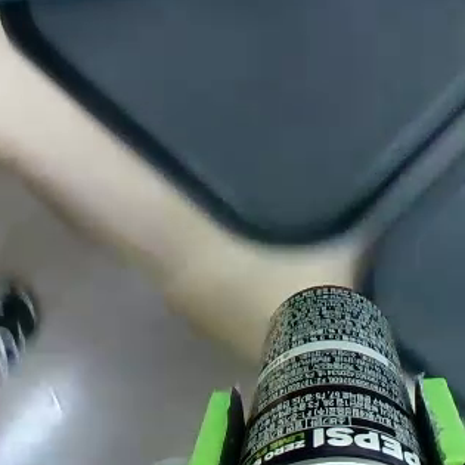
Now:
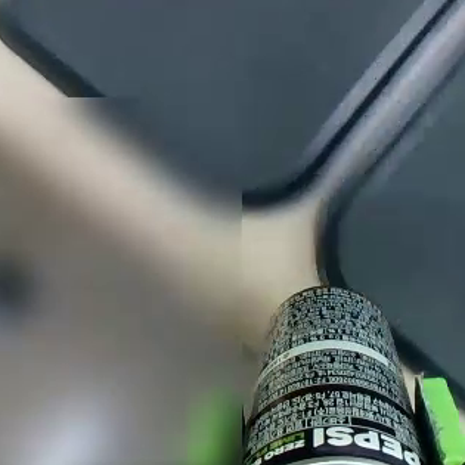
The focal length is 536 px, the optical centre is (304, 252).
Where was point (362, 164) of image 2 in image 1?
[408, 200]
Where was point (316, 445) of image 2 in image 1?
on the gripper
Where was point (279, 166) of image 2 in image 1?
[322, 197]
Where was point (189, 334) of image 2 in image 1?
[213, 364]
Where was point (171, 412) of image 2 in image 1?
[189, 439]
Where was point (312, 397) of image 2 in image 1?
on the gripper
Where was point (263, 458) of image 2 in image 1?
on the gripper
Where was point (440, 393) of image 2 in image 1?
on the gripper
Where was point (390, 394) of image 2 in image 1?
on the gripper
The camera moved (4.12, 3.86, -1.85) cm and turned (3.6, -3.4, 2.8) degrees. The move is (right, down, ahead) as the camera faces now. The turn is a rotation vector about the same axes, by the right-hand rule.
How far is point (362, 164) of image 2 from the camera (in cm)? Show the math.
Match in image 1: (408, 200)
Lens distortion: small
Corrected for the turn = (408, 200) rotated by (-3.6, 3.4, -2.8) degrees = (439, 228)
Shift in x = 439 - 362 = 77 px
Pixels from centre = 439 - 304 = 135 px
Depth = (focal length * move right - pixels from centre * move ahead) / shift = (536 * 4.12 - 135 * (-1.85)) / 77 = (2208.32 - (-249.75)) / 77 = 2458.07 / 77 = 31.9 cm
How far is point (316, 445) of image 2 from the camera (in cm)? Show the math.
Match in image 1: it moves with the camera, so can't triangulate
Estimated depth ≈ 10.0 cm
